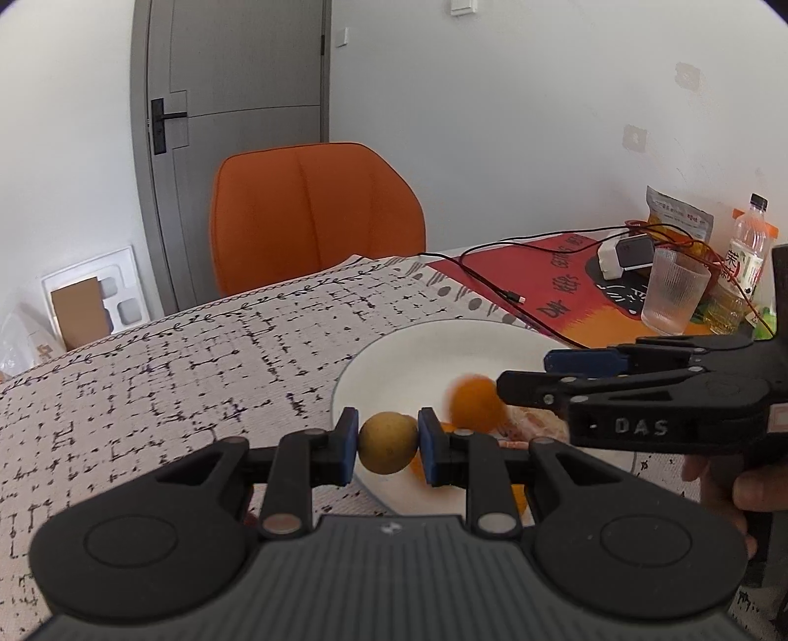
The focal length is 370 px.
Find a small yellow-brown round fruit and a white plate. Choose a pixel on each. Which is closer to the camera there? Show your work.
Small yellow-brown round fruit: at (387, 443), depth ~ 12.2 cm
White plate: at (419, 345), depth ~ 29.6 cm
Depths: 12.2 < 29.6
Closer: small yellow-brown round fruit
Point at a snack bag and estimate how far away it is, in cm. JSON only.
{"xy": [680, 217], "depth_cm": 48.3}
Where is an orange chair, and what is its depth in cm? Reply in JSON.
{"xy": [314, 217], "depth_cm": 73.6}
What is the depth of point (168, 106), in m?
1.06
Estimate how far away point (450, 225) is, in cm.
113.2
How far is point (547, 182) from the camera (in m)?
0.80
